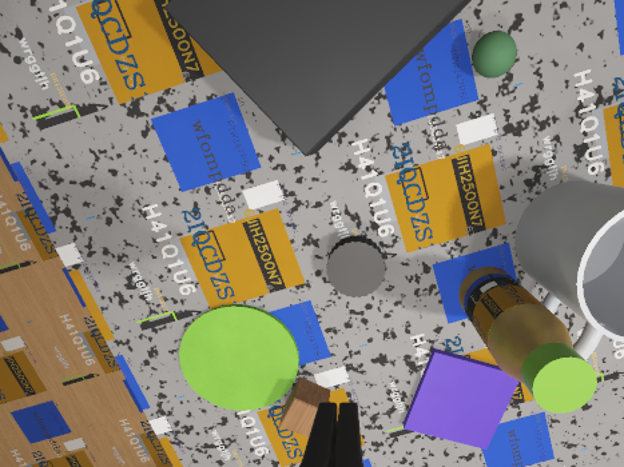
TCP centering move for the ball = right: 8.3 cm, up: 13.7 cm
shift to point the jaws at the cap at (x=356, y=266) = right: 0.2 cm, up: 0.7 cm
the block at (x=303, y=406) lateral displacement from the fingertips = left: 3.6 cm
the bottle from gripper fingertips = 11.1 cm
offset from gripper axis to the box at (x=313, y=54) = left: 1.8 cm, up: 13.2 cm
lateral correction for the tile at (x=460, y=399) = right
